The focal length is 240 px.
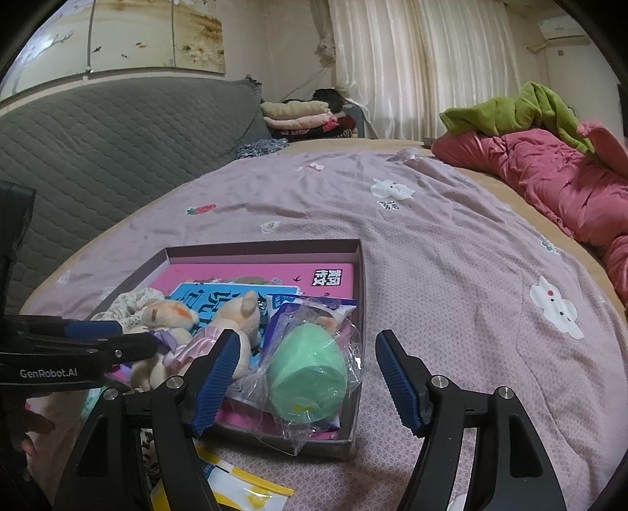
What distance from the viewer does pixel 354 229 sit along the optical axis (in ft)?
1.133

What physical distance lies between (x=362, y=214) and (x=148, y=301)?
0.327m

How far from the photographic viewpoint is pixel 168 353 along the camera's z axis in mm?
144

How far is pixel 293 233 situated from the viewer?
1.190 ft

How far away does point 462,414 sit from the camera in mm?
54

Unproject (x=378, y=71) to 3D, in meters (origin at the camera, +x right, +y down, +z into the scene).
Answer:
(0.724, -2.073, 1.835)

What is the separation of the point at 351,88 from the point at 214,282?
2.688m

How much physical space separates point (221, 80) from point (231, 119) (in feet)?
1.232

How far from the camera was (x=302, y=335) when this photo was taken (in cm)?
12.8

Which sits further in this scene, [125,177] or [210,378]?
[125,177]

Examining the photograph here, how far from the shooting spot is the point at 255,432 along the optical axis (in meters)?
0.104

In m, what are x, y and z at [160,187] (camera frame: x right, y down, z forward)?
(-0.577, -0.316, 0.768)

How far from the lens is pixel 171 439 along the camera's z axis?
47 mm

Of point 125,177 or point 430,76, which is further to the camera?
point 430,76

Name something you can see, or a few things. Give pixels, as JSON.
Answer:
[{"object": "clear bag", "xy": [310, 374]}, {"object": "green blanket", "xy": [510, 114]}, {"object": "red quilt", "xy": [550, 177]}, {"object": "grey padded backrest", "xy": [118, 138]}, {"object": "yellow packet", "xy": [236, 484]}]

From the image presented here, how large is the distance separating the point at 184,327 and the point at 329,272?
6.59 inches

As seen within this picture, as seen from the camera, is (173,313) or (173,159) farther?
(173,159)

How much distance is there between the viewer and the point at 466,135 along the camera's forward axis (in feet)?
2.129
